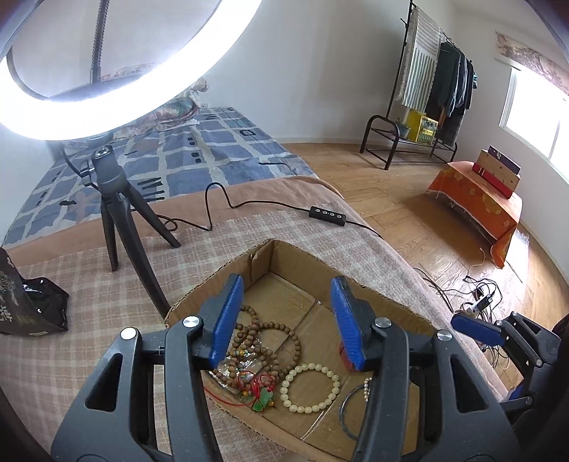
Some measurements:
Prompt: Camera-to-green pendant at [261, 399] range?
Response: 16 cm.

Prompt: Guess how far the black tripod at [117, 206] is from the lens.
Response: 17 cm.

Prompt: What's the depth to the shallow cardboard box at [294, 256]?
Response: 26 cm.

